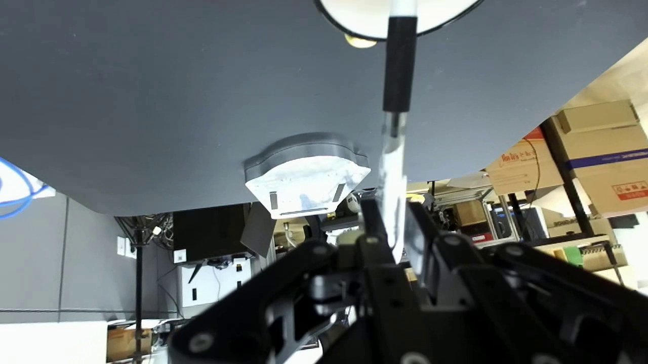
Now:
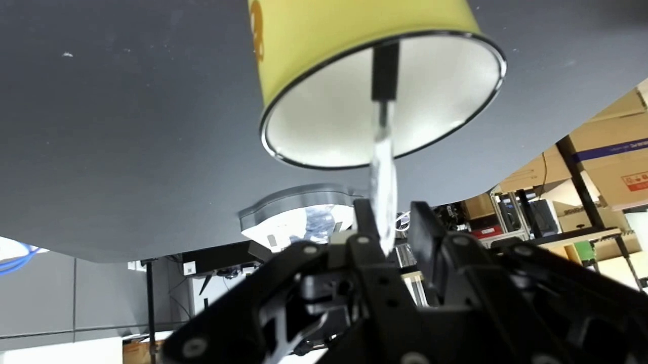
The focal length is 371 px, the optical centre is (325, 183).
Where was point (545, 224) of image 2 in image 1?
[535, 235]
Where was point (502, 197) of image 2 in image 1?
[494, 206]
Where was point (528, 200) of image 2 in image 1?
[519, 208]
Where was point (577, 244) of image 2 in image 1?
[567, 249]
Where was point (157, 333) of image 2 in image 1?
[143, 321]
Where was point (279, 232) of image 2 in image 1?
[282, 190]
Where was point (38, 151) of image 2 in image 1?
[64, 47]
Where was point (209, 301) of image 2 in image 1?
[198, 292]
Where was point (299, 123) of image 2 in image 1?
out of view
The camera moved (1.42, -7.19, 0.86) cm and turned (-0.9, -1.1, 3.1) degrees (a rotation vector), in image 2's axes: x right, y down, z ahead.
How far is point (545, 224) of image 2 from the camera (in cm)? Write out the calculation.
In image 1: (535, 235)
Lens distortion: small
Corrected for the turn = (535, 235) rotated by (0.9, 1.1, -3.1) degrees = (546, 218)
Parallax in y = 218 - 224 = -6 px, too small to triangulate
Estimated depth ~ 383.8 cm
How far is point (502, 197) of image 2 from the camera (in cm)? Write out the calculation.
In image 1: (494, 206)
Lens distortion: small
Corrected for the turn = (494, 206) rotated by (0.9, 1.1, -3.1) degrees = (503, 191)
Parallax in y = 191 - 197 = -6 px, too small to triangulate
Estimated depth ~ 403.3 cm
